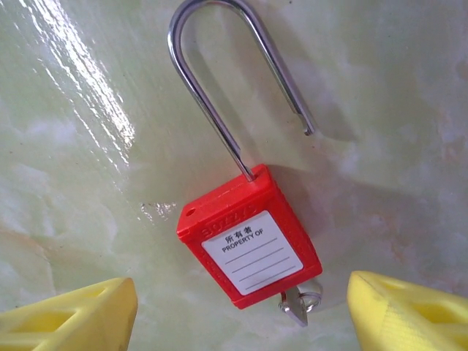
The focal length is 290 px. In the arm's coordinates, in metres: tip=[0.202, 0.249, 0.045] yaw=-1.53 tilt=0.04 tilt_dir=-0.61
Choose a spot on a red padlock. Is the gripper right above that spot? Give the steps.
Red padlock: at (249, 244)
Spot straight below the gripper: (240, 261)
Offset right in the picture ≈ 0.003 m
Offset up in the picture ≈ 0.008 m
Picture right, in the arm's axes = (cos(yaw), sin(yaw)) = (cos(-1.53), sin(-1.53)) = (0.041, -0.999)
Picture up, in the arm's axes = (-sin(yaw), cos(yaw)) = (0.999, 0.041)
Move = offset right × picture right + offset up × picture up = 0.003 × (0.041, -0.999) + 0.008 × (0.999, 0.041) = (0.008, -0.003) m
New position = tip + move = (0.202, 0.249) + (0.008, -0.003) = (0.210, 0.246) m
Distance to move = √(0.008² + (-0.003)²) = 0.009 m
Lined up (within 0.02 m)? 0.009 < 0.02, so yes
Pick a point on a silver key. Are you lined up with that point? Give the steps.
Silver key: at (300, 303)
Spot straight below the gripper: (240, 261)
Offset right in the picture ≈ 0.027 m
Offset up in the picture ≈ -0.038 m
Picture right, in the arm's axes = (cos(yaw), sin(yaw)) = (cos(-1.53), sin(-1.53)) = (0.041, -0.999)
Picture up, in the arm's axes = (-sin(yaw), cos(yaw)) = (0.999, 0.041)
Move = offset right × picture right + offset up × picture up = 0.027 × (0.041, -0.999) + (-0.038) × (0.999, 0.041) = (-0.037, -0.029) m
New position = tip + move = (0.202, 0.249) + (-0.037, -0.029) = (0.165, 0.220) m
Distance to move = √((-0.037)² + (-0.029)²) = 0.047 m
Lined up (within 0.02 m)? 0.047 ≥ 0.02, so no
